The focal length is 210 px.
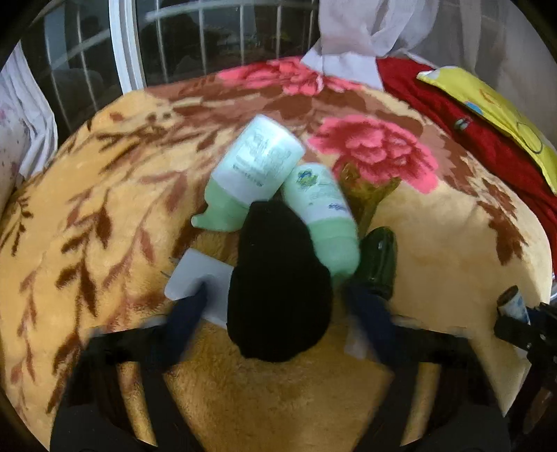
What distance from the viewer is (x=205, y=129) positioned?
0.26 m

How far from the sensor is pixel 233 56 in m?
0.45

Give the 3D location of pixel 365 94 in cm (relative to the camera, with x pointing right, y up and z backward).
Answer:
(18.1, 27.9, -36.6)

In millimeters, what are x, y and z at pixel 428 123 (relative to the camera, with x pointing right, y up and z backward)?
(315, 217, -334)

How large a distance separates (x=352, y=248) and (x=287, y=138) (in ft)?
0.27

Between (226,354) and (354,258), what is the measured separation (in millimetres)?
100

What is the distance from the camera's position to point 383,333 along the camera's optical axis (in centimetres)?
6.5

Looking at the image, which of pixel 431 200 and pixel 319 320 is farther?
pixel 431 200

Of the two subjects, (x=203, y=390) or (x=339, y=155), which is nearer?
(x=203, y=390)

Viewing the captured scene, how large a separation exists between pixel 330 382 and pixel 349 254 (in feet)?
0.26

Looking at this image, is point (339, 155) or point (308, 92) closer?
point (339, 155)

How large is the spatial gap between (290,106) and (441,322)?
341mm

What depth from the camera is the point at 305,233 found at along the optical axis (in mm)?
106

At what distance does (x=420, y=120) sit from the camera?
1.098 ft

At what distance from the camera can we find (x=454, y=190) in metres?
0.22

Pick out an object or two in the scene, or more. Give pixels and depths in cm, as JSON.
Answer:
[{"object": "dark green container", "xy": [378, 261], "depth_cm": 12.4}, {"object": "white card", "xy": [194, 267], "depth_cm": 12.9}]

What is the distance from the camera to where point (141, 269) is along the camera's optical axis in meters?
0.14

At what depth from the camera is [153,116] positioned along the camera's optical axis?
11.02 inches
